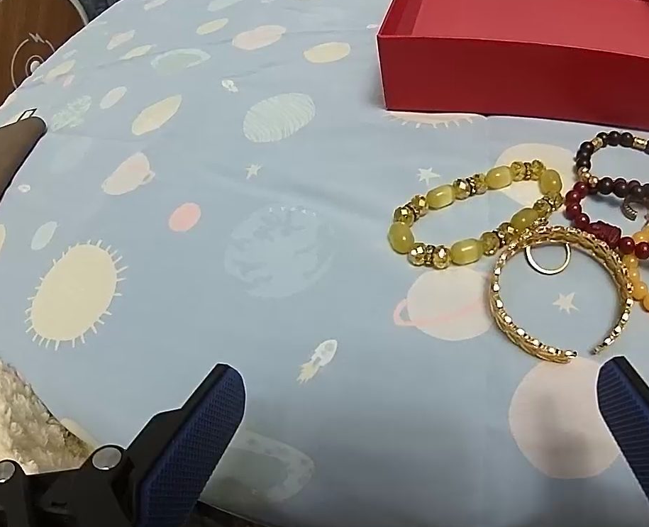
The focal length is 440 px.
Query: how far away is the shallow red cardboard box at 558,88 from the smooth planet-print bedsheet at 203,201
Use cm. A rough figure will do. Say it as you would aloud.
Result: Twenty centimetres.
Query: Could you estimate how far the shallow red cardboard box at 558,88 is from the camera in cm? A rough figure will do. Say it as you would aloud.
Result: Nineteen centimetres.
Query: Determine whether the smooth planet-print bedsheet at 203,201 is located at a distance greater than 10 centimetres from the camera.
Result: Yes.
